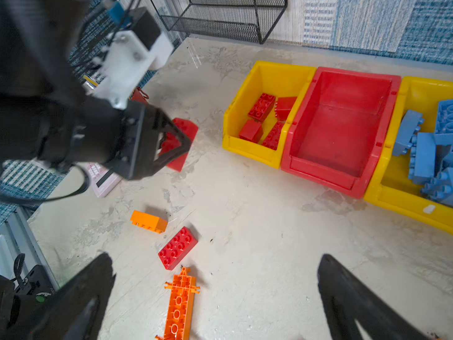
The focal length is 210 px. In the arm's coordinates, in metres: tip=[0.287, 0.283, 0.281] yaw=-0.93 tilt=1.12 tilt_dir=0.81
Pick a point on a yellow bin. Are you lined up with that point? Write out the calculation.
Yellow bin: at (422, 89)
Going straight down, the gripper lands at: (274, 301)
Offset right in the picture ≈ 0.255 m
Offset up in the picture ≈ 0.235 m
Picture right, in the arm's axes = (cos(yaw), sin(yaw)) = (cos(-0.93), sin(-0.93)) = (0.598, -0.802)
Picture up, in the arm's axes = (-sin(yaw), cos(yaw)) = (0.802, 0.598)
Move = offset right * picture right + offset up * picture up = 0.255 * (0.598, -0.802) + 0.235 * (0.802, 0.598) = (0.341, -0.064) m
Goal = tip + move = (0.287, 0.283) + (0.341, -0.064) = (0.628, 0.219) m
Length of the move = sqrt(0.341^2 + (-0.064)^2) = 0.347 m
Lined up (within 0.02 m)? 0.347 >= 0.02, so no
